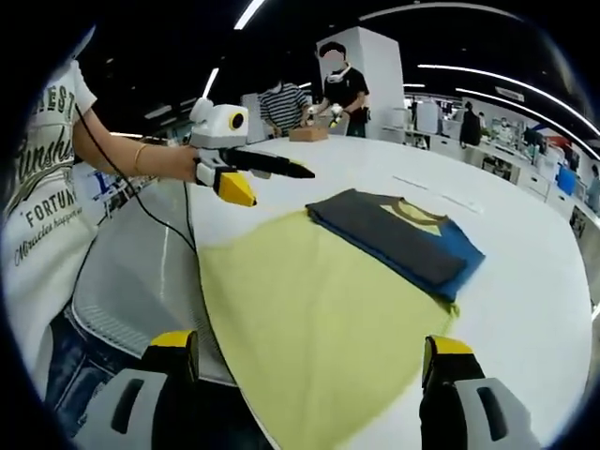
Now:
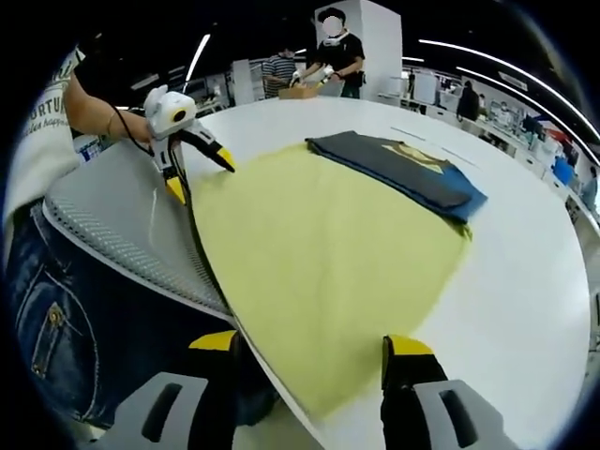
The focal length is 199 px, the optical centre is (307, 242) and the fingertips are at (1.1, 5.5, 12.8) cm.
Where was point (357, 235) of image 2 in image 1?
[342, 324]
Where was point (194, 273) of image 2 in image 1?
[207, 351]
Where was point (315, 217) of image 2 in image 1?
[307, 303]
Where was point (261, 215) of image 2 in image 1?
[259, 299]
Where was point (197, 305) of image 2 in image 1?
[210, 379]
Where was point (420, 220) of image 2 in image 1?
[405, 305]
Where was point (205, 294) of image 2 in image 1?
[217, 371]
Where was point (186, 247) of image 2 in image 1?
[196, 320]
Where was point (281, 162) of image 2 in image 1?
[281, 233]
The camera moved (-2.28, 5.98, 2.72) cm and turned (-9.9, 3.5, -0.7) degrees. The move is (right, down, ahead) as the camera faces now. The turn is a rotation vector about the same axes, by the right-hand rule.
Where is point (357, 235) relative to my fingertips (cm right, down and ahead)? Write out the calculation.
Match in image 1: (342, 324)
Lens distortion: too large to triangulate
Depth ~ 18.1 cm
Right of the camera = (x - centre x) * depth / focal length = (357 - 307) * 18.1 / 199 = 4.5 cm
Down from the camera = (y - centre y) * depth / focal length = (235 - 242) * 18.1 / 199 = -0.6 cm
From the fingertips = (right, down, depth) - fingertips = (4.5, -0.6, 18.1) - (1.1, 5.5, 12.8) = (3.4, -6.1, 5.3) cm
Would closing now pinch that exact spot? no
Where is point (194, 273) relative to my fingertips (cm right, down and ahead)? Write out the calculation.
Match in image 1: (207, 351)
Lens distortion: too large to triangulate
Depth ~ 15.8 cm
Right of the camera ~ -10.3 cm
Down from the camera ~ 2.8 cm
From the fingertips = (right, down, depth) - fingertips = (-10.3, 2.8, 15.8) - (1.1, 5.5, 12.8) = (-11.4, -2.7, 3.0) cm
Would closing now pinch that exact spot? no
